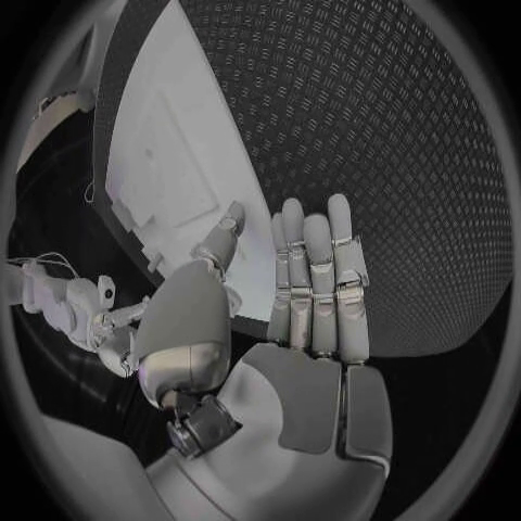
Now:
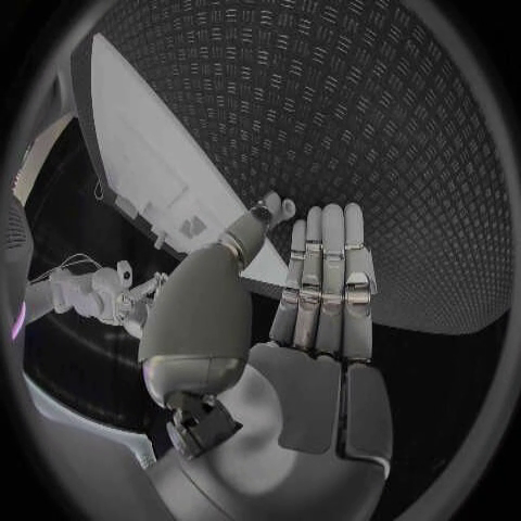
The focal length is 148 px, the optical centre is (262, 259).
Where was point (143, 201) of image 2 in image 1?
[147, 213]
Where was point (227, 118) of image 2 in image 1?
[295, 145]
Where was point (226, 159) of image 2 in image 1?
[277, 183]
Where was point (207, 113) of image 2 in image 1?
[276, 133]
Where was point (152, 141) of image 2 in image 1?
[192, 142]
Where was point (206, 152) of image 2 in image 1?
[257, 171]
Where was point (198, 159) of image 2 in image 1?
[245, 175]
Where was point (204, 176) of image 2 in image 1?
[245, 196]
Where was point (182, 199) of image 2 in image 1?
[204, 218]
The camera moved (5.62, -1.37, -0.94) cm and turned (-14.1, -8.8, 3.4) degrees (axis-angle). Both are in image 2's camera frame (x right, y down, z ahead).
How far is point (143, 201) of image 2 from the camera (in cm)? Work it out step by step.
Same point in image 1: (147, 213)
Lens distortion: too large to triangulate
Depth by eye ≈ 21.2 cm
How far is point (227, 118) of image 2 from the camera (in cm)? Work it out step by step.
Same point in image 1: (295, 145)
Lens distortion: too large to triangulate
Depth by eye ≈ 8.0 cm
